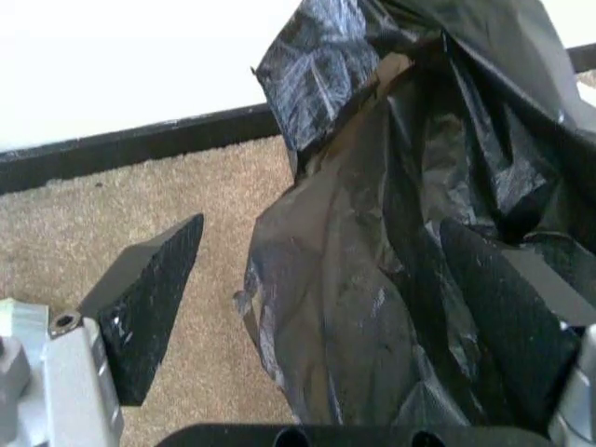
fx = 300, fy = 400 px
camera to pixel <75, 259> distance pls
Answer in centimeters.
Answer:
approx. 38.3 centimeters
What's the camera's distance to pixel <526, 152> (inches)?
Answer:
approx. 5.2 inches
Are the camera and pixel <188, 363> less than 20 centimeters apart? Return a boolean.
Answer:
false
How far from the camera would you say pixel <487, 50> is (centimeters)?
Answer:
approx. 13.5 centimeters
